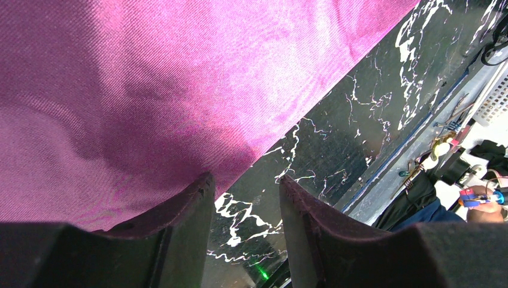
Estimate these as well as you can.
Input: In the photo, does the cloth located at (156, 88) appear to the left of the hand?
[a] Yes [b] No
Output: a
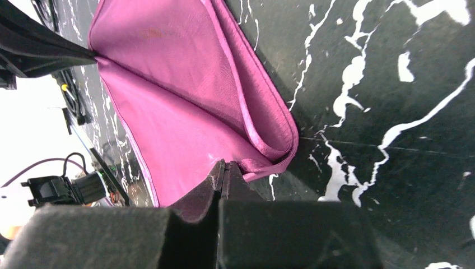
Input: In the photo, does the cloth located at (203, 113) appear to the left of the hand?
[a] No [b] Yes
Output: b
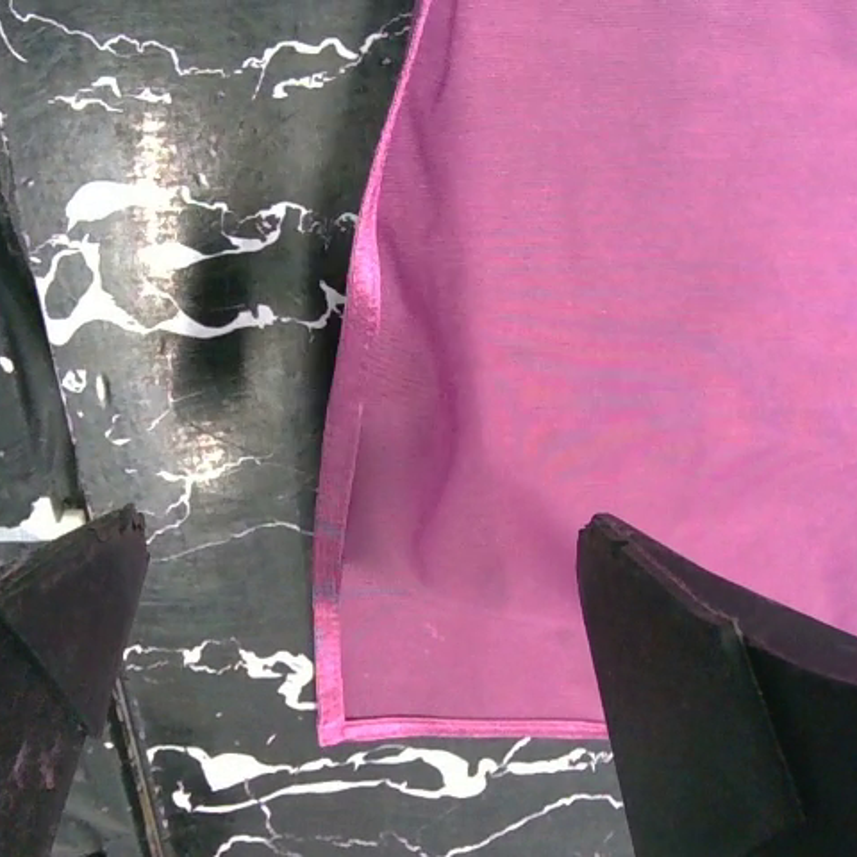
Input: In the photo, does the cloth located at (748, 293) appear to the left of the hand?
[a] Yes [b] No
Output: b
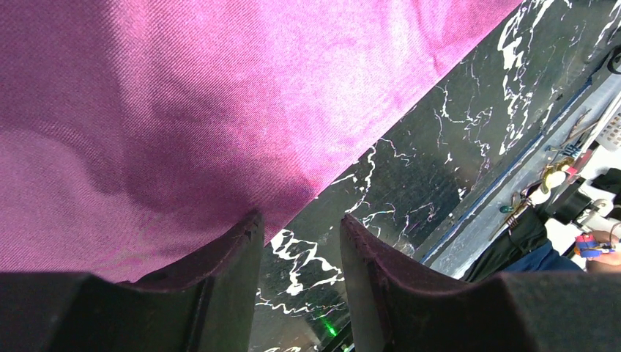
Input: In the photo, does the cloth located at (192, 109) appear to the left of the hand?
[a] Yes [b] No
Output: a
